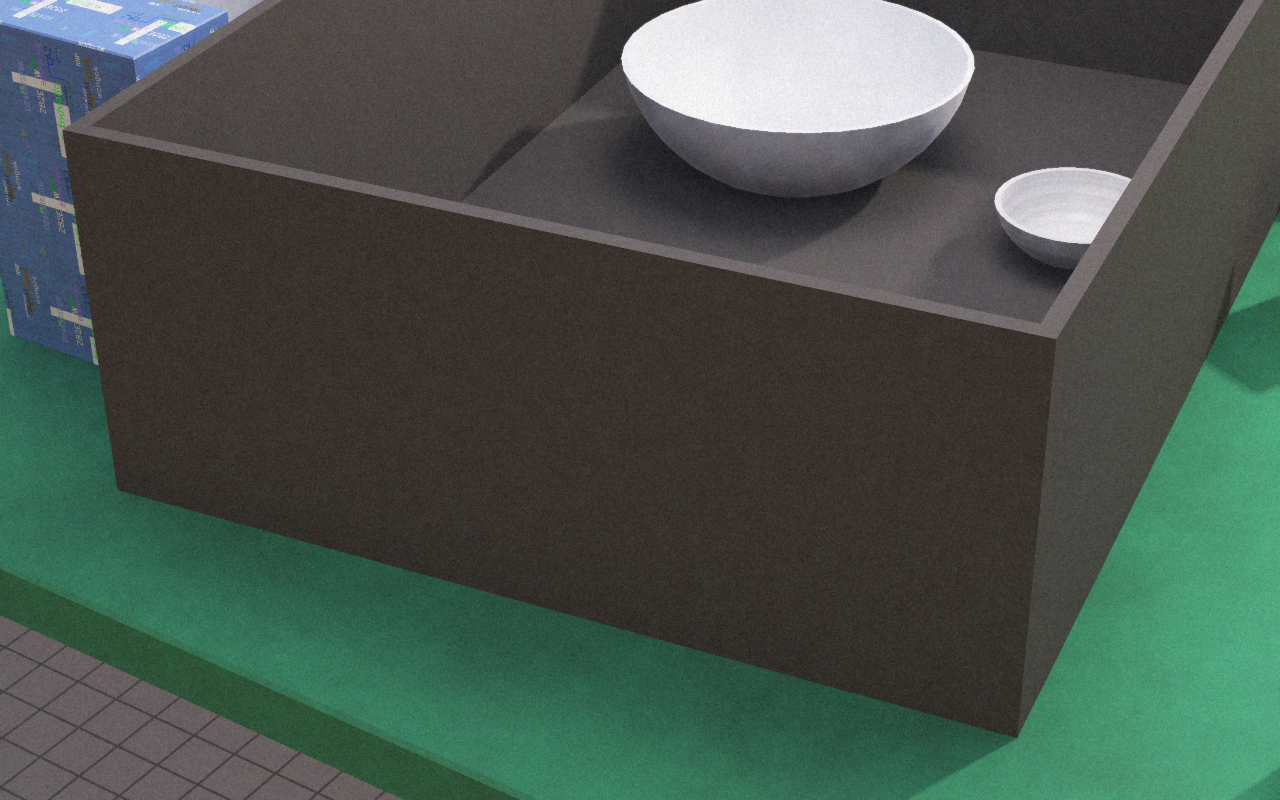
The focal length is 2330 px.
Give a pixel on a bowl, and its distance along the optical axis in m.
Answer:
[1058, 211], 1.189 m

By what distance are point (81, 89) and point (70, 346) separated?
14.2cm

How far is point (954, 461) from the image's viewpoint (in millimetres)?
808

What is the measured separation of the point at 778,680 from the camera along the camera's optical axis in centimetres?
88.7

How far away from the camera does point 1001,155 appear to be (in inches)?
49.76

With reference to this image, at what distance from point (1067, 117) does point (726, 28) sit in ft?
0.647

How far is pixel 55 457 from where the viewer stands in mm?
1024

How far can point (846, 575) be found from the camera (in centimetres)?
85.4

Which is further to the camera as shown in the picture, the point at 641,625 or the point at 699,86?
the point at 699,86

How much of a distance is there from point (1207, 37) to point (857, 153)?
278 mm

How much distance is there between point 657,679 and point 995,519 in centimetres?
15.4

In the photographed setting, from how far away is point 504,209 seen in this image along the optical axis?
1.215 m

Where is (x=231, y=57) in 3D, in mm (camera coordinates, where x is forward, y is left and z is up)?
(996, 175, 146)

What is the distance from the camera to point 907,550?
0.836m

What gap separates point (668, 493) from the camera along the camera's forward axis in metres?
0.871

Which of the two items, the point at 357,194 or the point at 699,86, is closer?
the point at 357,194

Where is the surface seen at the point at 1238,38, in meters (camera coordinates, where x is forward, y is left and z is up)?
(0.977, -0.251, 0.152)

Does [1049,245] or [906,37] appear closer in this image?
[1049,245]
